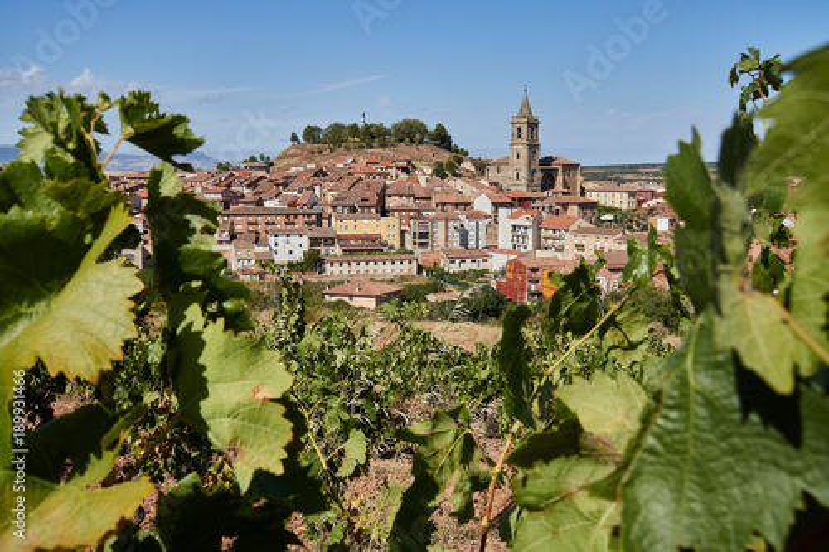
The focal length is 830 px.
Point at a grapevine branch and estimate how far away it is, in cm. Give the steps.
Location: (533, 400)
Endpoints: (479, 549), (632, 287)
Size in pixels = √((632 − 479)² + (549 − 287)²) = 303 px
Real size ≈ 33.0 cm
Depth = focal length × real size / size in pixels = 830 × 33.0 / 303 = 90.4 cm
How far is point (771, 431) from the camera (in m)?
0.875
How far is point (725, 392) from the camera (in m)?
0.875
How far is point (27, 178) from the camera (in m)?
0.894
